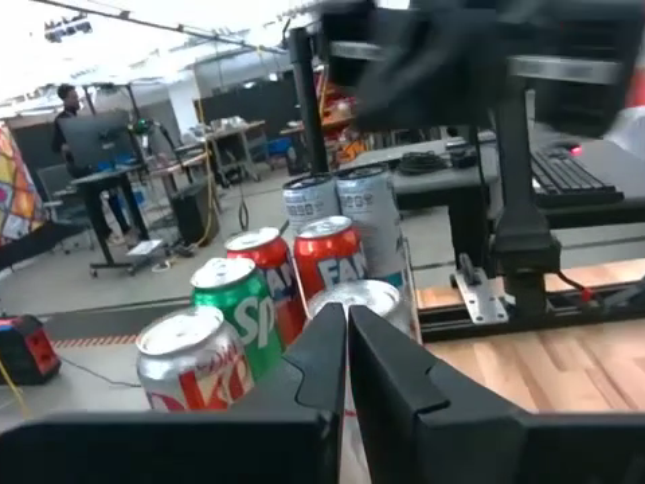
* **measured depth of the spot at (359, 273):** 0.40 m
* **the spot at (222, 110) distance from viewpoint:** 5.49 m
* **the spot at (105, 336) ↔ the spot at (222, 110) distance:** 3.50 m
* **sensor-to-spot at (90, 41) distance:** 4.75 m
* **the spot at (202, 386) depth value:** 0.24 m
